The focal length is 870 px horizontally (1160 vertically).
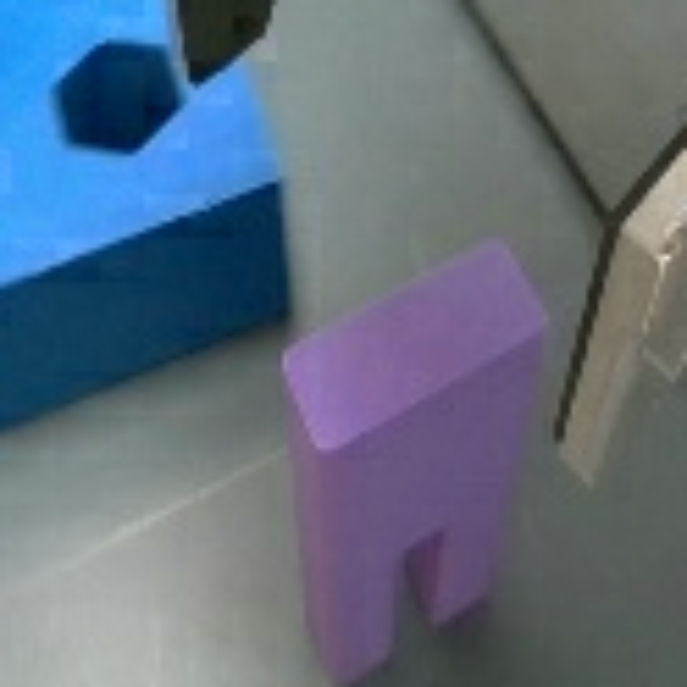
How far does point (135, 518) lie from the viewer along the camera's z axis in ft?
0.886

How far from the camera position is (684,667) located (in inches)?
9.67

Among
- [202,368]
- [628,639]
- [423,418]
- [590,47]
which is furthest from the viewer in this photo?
[590,47]

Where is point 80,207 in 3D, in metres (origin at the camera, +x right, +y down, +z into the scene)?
(-0.079, -0.031, 0.261)

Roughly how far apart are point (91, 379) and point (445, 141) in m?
0.152

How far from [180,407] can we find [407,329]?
0.432 ft

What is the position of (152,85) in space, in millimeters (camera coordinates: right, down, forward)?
(-67, -68, 305)

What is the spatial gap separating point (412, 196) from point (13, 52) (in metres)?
0.146

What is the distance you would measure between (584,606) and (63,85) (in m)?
0.208

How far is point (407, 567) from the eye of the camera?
0.257 metres

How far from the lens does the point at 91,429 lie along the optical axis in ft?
0.936

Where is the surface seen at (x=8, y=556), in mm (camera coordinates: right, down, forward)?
(-103, 49, 265)

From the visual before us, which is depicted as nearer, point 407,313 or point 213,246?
point 407,313

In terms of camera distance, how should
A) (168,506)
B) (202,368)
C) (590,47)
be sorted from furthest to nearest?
(590,47), (202,368), (168,506)

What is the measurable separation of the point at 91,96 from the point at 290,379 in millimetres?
165

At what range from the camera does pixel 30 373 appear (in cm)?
27.4

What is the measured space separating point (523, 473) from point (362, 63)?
0.511ft

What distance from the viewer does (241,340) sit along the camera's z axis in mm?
300

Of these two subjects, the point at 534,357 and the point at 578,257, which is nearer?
the point at 534,357

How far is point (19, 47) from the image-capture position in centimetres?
29.4

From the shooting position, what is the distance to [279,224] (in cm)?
27.7

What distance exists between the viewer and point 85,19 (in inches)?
11.83

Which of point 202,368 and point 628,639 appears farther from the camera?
point 202,368
